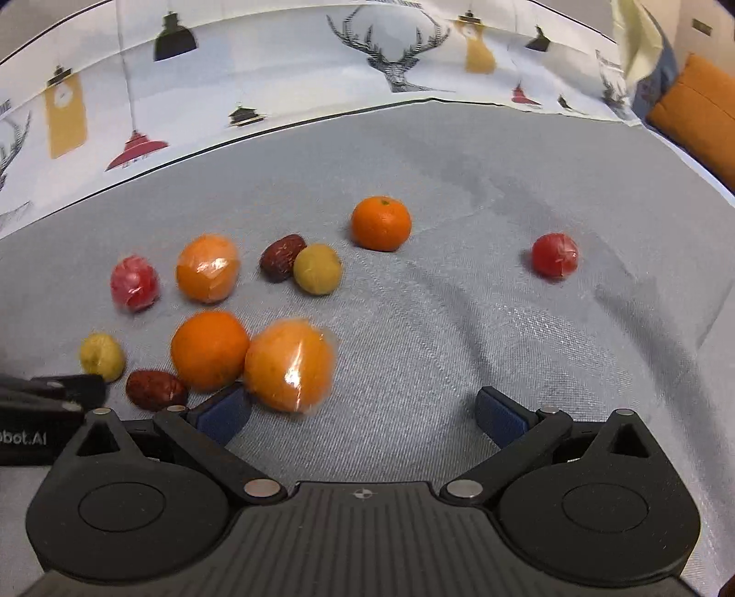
Input: how far apart the grey woven cloth @ [459, 321] and pixel [215, 354]
Report lengths in centimetres. Round it. Digits only.
Output: 12
Input: how far apart pixel [559, 533] and pixel [455, 250]
Report lengths in centimetres. Round it. Digits only.
Output: 18
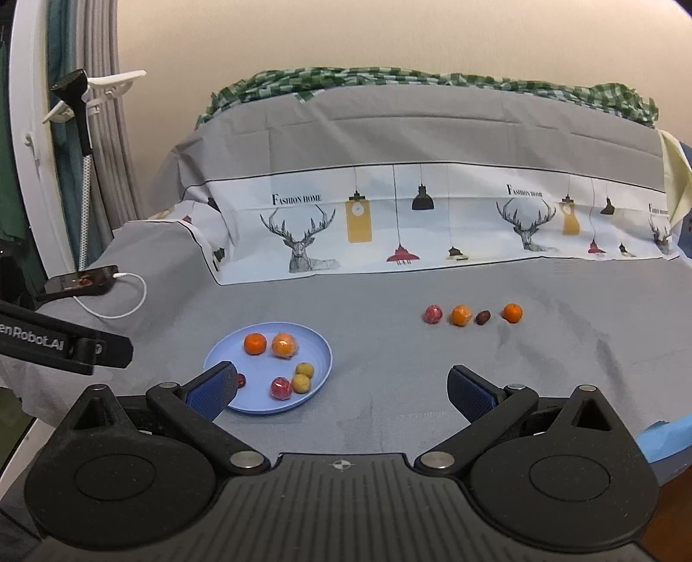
Input: how far apart pixel [562, 156] and the grey cloth @ [389, 415]
Report lengths in centimetres. Round it. Digits only.
Output: 84
Input: how far apart pixel [608, 202] and pixel [262, 183]
Report lengths in centimetres. Round it. Digits only.
Output: 102
